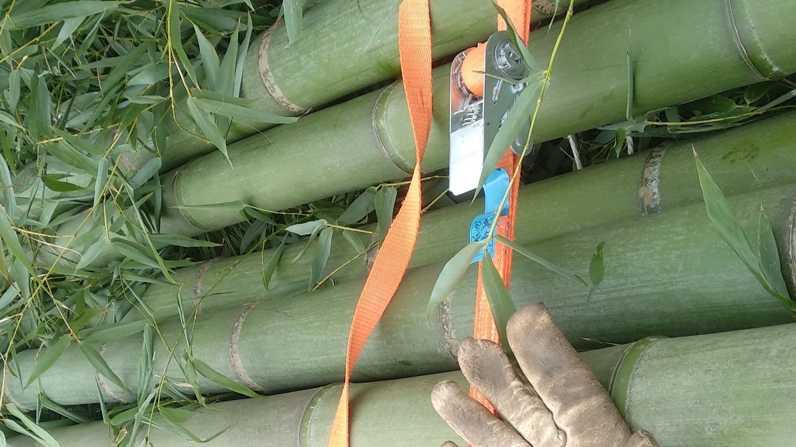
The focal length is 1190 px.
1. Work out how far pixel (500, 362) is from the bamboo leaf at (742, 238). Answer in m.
0.160 metres
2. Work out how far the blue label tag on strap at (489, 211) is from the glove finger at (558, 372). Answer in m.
0.165 metres
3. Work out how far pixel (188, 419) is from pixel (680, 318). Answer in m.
0.507 metres
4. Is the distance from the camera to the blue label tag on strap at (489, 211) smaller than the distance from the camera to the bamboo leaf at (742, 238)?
nope
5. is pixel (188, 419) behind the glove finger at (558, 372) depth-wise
yep
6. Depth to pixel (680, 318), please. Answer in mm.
797 millimetres
